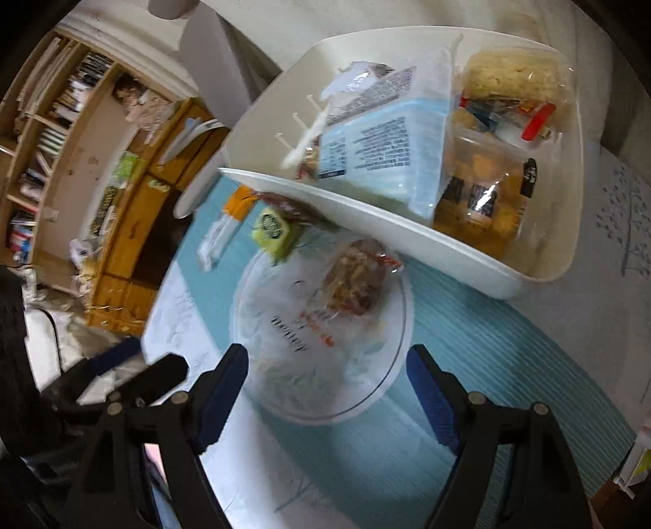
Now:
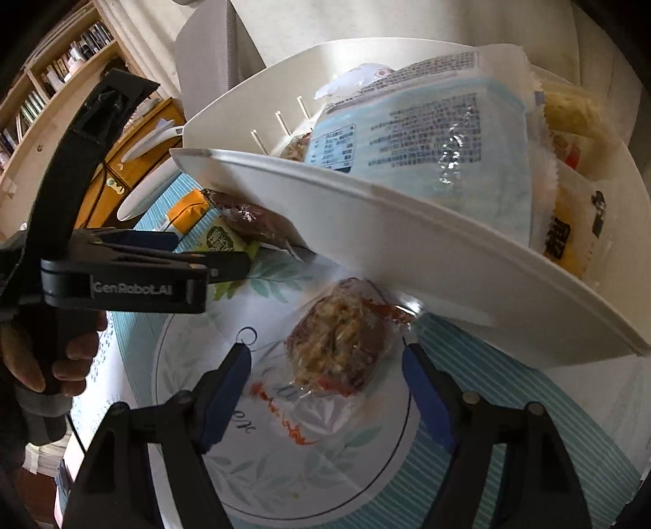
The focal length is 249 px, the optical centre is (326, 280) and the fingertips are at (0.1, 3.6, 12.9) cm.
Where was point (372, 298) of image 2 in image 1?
[375, 251]
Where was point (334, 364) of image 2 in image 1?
[349, 294]
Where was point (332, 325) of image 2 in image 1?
[347, 270]
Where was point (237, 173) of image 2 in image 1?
[274, 185]
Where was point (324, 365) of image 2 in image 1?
[343, 295]
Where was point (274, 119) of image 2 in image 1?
[293, 119]
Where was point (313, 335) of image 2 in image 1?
[336, 277]
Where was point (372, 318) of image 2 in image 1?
[374, 264]
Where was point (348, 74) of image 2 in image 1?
[341, 75]
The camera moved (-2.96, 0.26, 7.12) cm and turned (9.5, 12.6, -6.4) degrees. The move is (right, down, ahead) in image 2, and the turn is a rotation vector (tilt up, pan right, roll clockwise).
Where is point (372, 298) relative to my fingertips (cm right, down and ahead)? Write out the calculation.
In image 1: (375, 251)
Lens distortion: small
With the camera's turn undone = (375, 251) rotated by (-9.5, -12.6, 6.4) degrees = (320, 295)
Parallax in x = 320 - 372 = -52 px
Pixels from centre = 320 - 326 = -6 px
Depth = (focal length * move right - pixels from centre * move ahead) / parallax = (249 * (-2.96) - (-6) * 7.12) / (-52) = (-737.04 - (-42.72)) / (-52) = -694.32 / (-52) = 13.4 cm
Right of the camera = (x - centre x) * depth / focal length = (372 - 326) * 13.4 / 249 = 2.5 cm
Down from the camera = (y - centre y) * depth / focal length = (298 - 280) * 13.4 / 249 = 1.0 cm
Offset = (right, down, depth) - fingertips = (2.5, 1.0, 13.4) - (0.1, 3.6, 12.9) = (2.4, -2.6, 0.5) cm
Between the fingers? no
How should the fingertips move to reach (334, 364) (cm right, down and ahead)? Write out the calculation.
In image 1: (349, 294)
Lens distortion: small
With the camera's turn undone = (349, 294) rotated by (-9.5, -12.6, 6.4) degrees = (290, 336)
Parallax in x = 290 - 334 = -44 px
Pixels from centre = 290 - 326 = -36 px
Depth = (focal length * move right - pixels from centre * move ahead) / parallax = (249 * (-2.96) - (-36) * 7.12) / (-44) = (-737.04 - (-256.32)) / (-44) = -480.72 / (-44) = 10.9 cm
Right of the camera = (x - centre x) * depth / focal length = (334 - 326) * 10.9 / 249 = 0.4 cm
Down from the camera = (y - centre y) * depth / focal length = (364 - 280) * 10.9 / 249 = 3.7 cm
Offset = (right, down, depth) - fingertips = (0.4, 3.7, 10.9) - (0.1, 3.6, 12.9) = (0.3, 0.1, -2.0) cm
Between the fingers? yes
